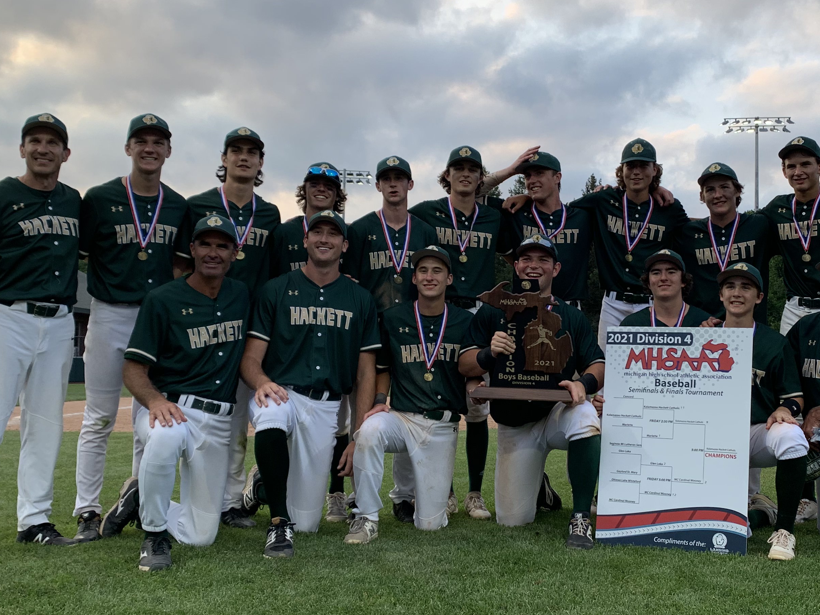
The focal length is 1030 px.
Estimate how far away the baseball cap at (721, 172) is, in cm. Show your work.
Opposite edges: (696, 180), (739, 182)
Real size ≈ 20.3 cm
Size in pixels = √((739 − 696)² + (182 − 180)²) = 43 px
Depth = focal length × real size / size in pixels = 1030 × 20.3 / 43 = 486.3 cm
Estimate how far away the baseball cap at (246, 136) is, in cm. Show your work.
Opposite edges: (223, 143), (264, 144)
Real size ≈ 19.4 cm
Size in pixels = √((264 − 223)² + (144 − 143)²) = 41 px
Depth = focal length × real size / size in pixels = 1030 × 19.4 / 41 = 487.4 cm
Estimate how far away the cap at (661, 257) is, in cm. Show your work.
Opposite edges: (644, 263), (685, 264)
Real size ≈ 17.6 cm
Size in pixels = √((685 − 644)² + (264 − 263)²) = 41 px
Depth = focal length × real size / size in pixels = 1030 × 17.6 / 41 = 442.1 cm
